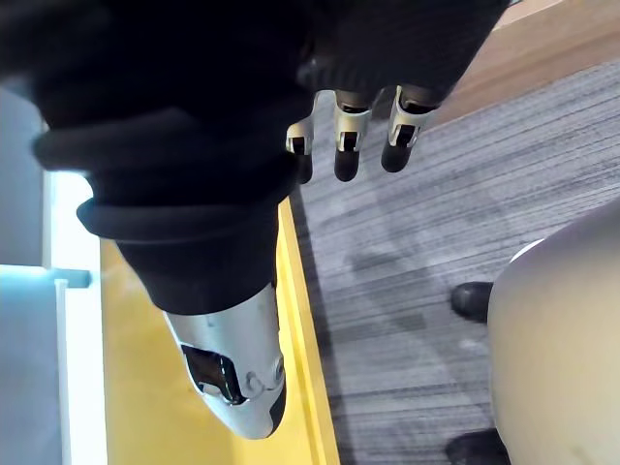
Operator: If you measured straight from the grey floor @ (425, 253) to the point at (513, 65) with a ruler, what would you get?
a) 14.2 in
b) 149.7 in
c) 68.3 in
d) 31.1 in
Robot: a
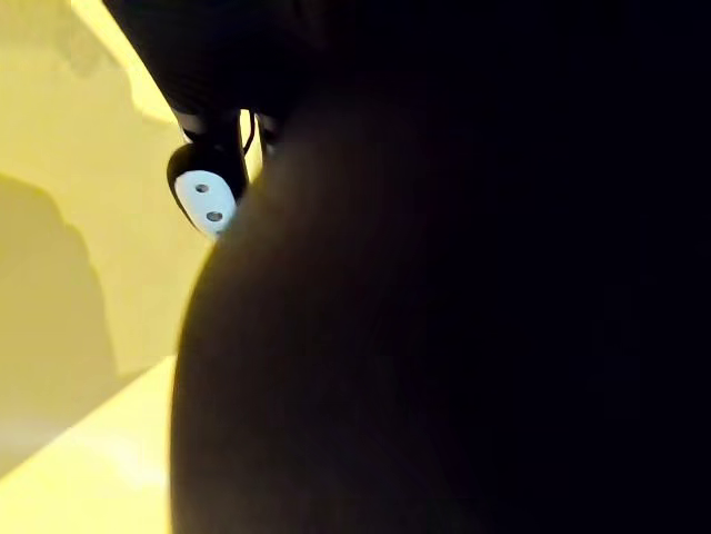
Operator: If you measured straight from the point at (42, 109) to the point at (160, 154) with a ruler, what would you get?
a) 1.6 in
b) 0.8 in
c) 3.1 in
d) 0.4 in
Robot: a
